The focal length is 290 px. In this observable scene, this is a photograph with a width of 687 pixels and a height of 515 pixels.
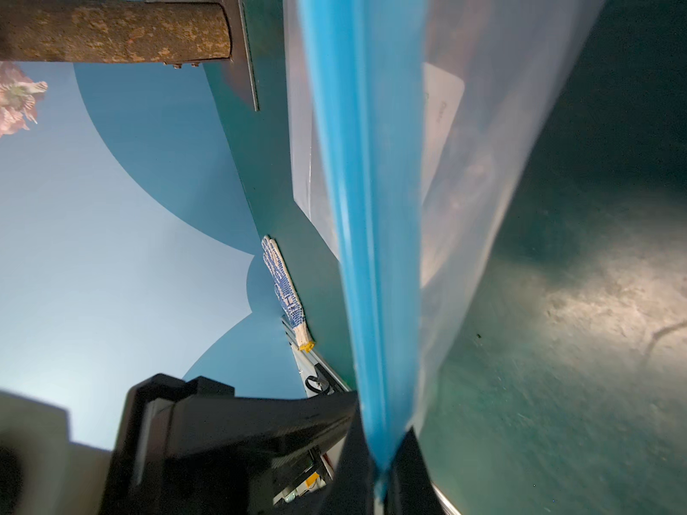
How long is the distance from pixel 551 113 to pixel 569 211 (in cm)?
3.6

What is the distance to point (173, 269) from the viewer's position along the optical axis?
67.0 centimetres

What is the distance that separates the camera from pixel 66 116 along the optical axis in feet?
1.777

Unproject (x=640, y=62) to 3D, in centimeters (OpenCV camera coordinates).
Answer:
(8.9, -5.4, 7.6)

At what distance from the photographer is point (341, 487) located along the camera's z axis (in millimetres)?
66

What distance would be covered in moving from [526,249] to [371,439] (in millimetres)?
105

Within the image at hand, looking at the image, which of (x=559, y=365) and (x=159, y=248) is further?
(x=159, y=248)

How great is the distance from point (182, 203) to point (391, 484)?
0.695 metres

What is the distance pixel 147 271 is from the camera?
2.137 ft

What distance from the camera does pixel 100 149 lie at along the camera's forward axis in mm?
570

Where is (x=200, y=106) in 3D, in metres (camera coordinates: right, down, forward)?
(-0.293, -0.293, 0.610)

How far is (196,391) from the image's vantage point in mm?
134

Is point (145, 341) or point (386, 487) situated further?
point (145, 341)

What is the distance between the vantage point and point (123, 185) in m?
0.597

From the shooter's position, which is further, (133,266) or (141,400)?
(133,266)

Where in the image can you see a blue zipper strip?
(365, 201)

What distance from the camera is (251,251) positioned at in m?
0.730

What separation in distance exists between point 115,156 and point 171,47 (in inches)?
13.05
